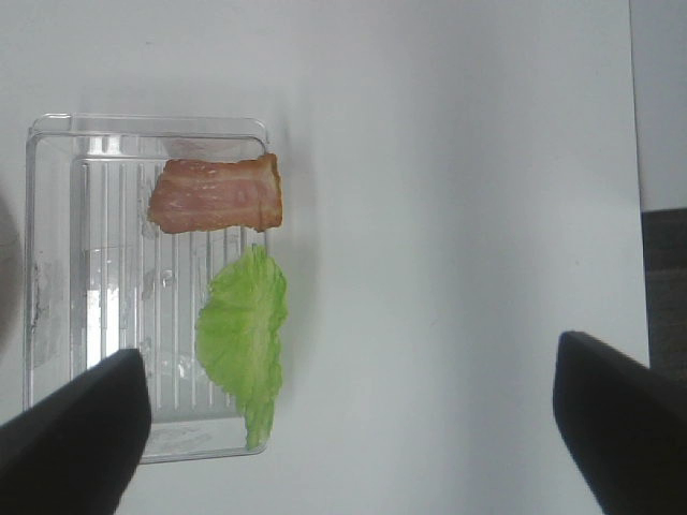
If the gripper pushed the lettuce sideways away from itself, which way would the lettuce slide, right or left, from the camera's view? left
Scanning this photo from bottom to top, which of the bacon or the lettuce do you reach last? the bacon
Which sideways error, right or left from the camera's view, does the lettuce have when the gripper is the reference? left
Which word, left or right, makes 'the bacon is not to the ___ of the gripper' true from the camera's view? right
